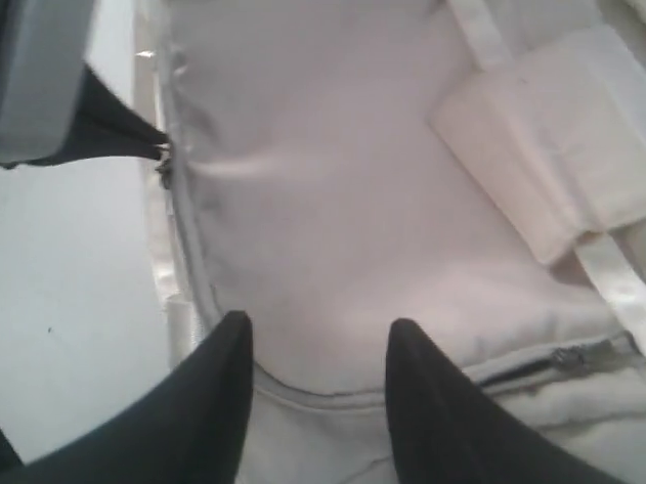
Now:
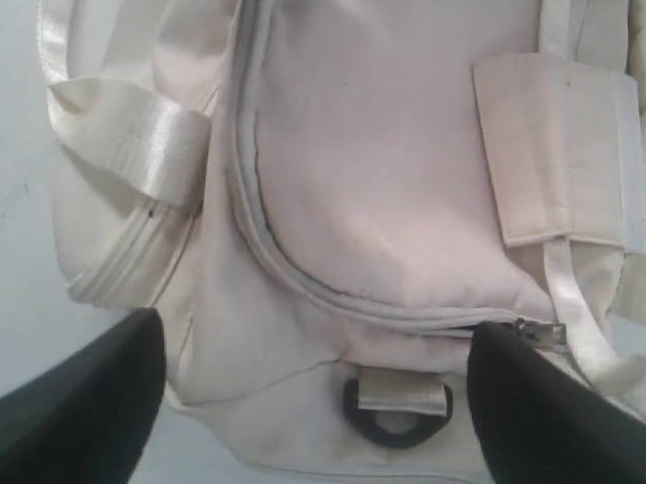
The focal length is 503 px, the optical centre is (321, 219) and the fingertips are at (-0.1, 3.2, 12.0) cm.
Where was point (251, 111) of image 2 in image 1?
[205, 286]
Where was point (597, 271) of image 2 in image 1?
out of view
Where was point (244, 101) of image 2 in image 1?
[197, 283]
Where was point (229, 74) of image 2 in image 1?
[183, 269]
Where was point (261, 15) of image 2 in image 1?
[185, 222]
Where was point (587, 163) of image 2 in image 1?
[583, 144]
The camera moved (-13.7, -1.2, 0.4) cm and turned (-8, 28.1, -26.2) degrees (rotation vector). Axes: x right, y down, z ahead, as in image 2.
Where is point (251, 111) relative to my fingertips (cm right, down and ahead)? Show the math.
In image 1: (205, 286)
Lens distortion: small
With the camera's turn undone = (205, 286) rotated by (8, -28.1, 26.2) degrees = (-115, 82)
Shift in x = -115 - 251 = -366 px
Pixels from centre = -115 - 321 = -436 px
Depth = (focal length * move right - pixels from centre * move ahead) / shift = (503 * (-13.7) - (-436) * 0.4) / (-366) = (-6891.1 - (-174.4)) / (-366) = -6716.7 / (-366) = 18.4 cm
Right of the camera = (x - centre x) * depth / focal length = (251 - 321) * 18.4 / 503 = -2.6 cm
Down from the camera = (y - centre y) * depth / focal length = (111 - 219) * 18.4 / 503 = -4.0 cm
From the fingertips = (right, down, depth) - fingertips = (-2.6, -4.0, 18.4) - (-0.1, 3.2, 12.0) = (-2.5, -7.2, 6.4) cm
Would closing now pinch that exact spot? no
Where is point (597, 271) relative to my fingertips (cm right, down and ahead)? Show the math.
In image 1: out of view, so can't triangulate
Depth by eye ~ 28.5 cm
Right of the camera ~ 15.4 cm
Down from the camera ~ 2.9 cm
From the fingertips = (right, down, depth) - fingertips = (15.4, 2.9, 28.5) - (-0.1, 3.2, 12.0) = (15.5, -0.3, 16.5) cm
Would closing now pinch that exact spot? no
